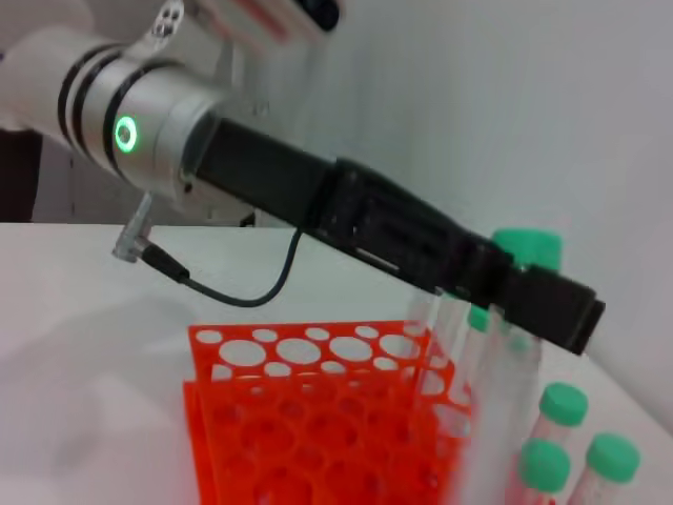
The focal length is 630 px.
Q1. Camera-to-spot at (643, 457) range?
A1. 46.4cm

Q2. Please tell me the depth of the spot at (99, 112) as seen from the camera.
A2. 25.5cm

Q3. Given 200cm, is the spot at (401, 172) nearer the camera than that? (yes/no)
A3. Yes

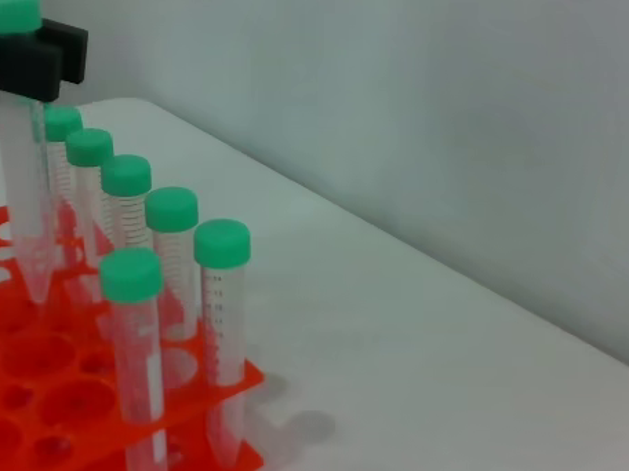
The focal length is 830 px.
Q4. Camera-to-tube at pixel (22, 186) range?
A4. 32.2cm

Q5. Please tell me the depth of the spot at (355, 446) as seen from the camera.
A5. 37.5cm

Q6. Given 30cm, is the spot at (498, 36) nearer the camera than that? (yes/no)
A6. No

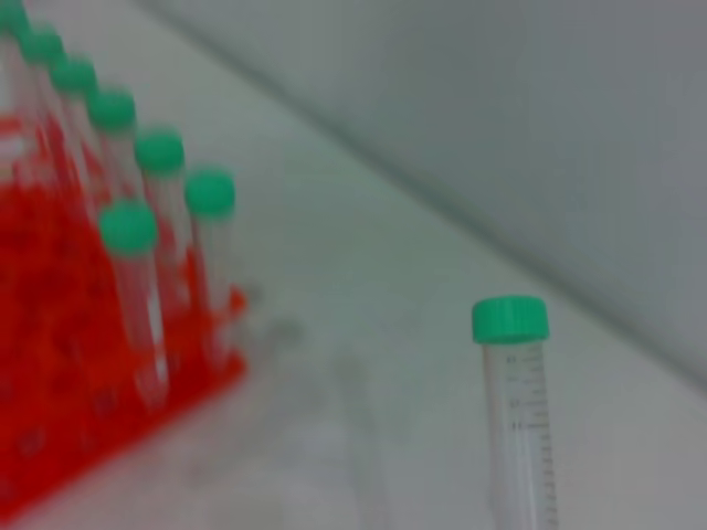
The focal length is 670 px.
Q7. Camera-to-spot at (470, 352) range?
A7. 38.8cm

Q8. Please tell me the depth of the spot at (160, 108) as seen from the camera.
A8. 52.8cm

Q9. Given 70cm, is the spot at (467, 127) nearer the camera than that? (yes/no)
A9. Yes

